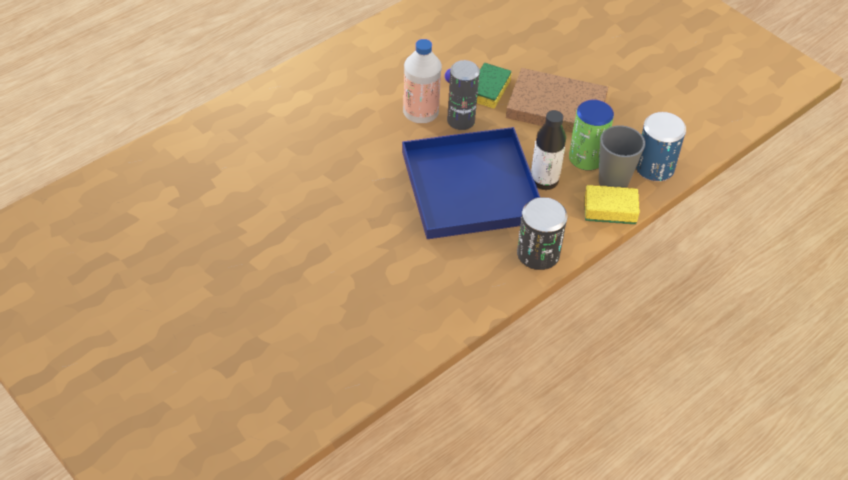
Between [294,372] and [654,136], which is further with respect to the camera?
[654,136]

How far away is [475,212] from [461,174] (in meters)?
0.094

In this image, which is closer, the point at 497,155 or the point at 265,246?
the point at 265,246

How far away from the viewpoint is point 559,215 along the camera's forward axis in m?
1.949

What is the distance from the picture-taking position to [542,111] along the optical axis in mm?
2228

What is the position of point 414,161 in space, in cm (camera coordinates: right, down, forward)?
(-1.7, -14.3, 216.7)

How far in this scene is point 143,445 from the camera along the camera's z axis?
177.3cm

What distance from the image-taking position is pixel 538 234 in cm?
194.1

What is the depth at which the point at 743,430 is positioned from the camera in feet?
8.698

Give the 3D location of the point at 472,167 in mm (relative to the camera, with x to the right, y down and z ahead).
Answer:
(88, -132, 2161)

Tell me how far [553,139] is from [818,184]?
4.522ft

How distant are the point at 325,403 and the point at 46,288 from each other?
51.6cm

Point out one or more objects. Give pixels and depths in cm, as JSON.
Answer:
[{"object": "can", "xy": [589, 133], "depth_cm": 209.5}, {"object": "cup", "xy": [619, 155], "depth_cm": 205.1}]

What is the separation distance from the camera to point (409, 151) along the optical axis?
7.161ft

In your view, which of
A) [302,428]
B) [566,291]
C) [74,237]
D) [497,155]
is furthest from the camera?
[566,291]

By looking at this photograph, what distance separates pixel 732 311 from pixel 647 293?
0.206 m

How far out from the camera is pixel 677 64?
7.767 feet

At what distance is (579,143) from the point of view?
212.5cm
